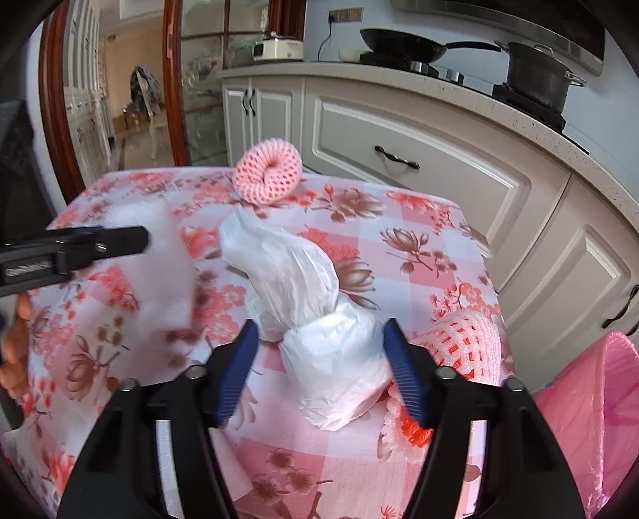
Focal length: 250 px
pixel (270, 188) observed depth (cm) ... 30
pixel (423, 356) vs pixel (200, 140) closest ... pixel (423, 356)
range to pixel (409, 443) (cm) ... 10
pixel (169, 297) depth (cm) ... 16
distance camera to pixel (506, 371) (cm) ... 16
depth to pixel (309, 387) (cm) ... 10
distance from pixel (270, 188) to pixel (200, 140) (cm) ... 146
